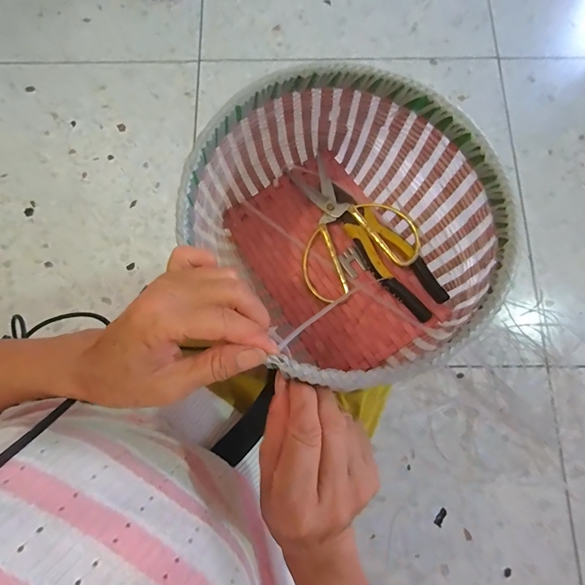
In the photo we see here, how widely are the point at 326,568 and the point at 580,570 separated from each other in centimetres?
87.5

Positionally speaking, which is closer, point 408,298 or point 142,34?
point 408,298

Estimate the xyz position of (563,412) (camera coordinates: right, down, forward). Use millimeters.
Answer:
(629, 278, 776)

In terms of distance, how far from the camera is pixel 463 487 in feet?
2.47

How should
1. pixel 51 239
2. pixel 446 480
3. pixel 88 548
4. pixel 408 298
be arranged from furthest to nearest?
pixel 51 239, pixel 446 480, pixel 408 298, pixel 88 548

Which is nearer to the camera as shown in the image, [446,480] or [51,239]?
[446,480]

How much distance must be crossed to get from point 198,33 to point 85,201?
60.7 centimetres

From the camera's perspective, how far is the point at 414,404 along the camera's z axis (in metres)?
0.78

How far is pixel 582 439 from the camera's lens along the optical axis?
0.78 metres

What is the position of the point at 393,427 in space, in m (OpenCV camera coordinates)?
(0.233, 0.313, 0.775)

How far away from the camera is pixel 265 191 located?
42.4 centimetres

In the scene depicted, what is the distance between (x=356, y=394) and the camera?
382mm

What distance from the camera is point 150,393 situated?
0.664 feet

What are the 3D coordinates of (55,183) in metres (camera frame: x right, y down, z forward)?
(-0.648, -0.299, 0.914)

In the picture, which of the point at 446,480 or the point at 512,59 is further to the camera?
the point at 512,59

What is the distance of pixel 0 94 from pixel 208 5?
671 millimetres

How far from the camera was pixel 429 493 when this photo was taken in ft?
2.46

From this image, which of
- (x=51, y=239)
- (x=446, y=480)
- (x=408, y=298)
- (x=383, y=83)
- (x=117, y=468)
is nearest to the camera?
(x=117, y=468)

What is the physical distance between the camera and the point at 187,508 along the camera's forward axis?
21.4 centimetres

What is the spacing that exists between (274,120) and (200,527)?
1.076 feet

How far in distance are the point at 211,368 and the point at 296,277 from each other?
0.21 metres

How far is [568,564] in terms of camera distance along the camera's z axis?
71.6 cm

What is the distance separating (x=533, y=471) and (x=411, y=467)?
0.889 ft
